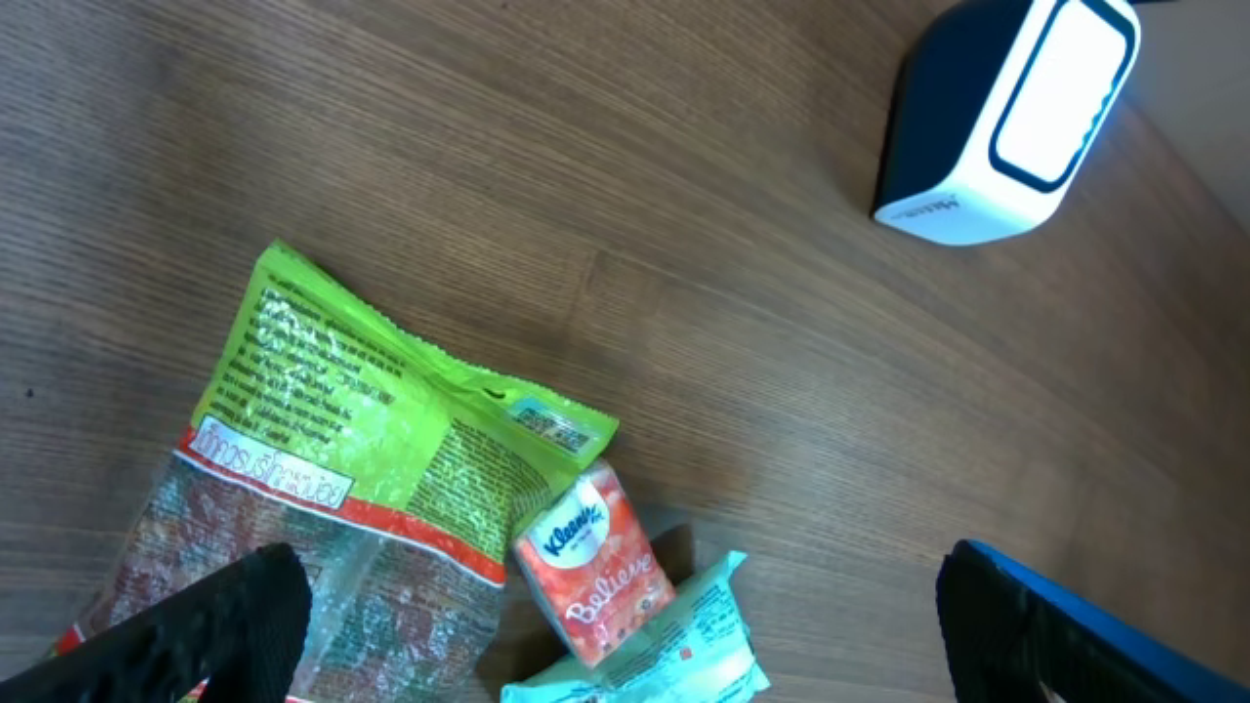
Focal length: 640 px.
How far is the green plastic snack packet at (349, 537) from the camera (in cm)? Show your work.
Real size: about 11.9 cm
Opposite edges: (177, 449), (497, 613)
Size in pixels = sqrt((497 - 177)^2 + (613 - 449)^2) = 360 px
Distance = focal length * real size / size in pixels = 640 * 11.9 / 360 = 21.2 cm
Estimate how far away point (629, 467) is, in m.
0.302
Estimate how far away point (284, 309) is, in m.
0.199
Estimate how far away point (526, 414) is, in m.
0.239
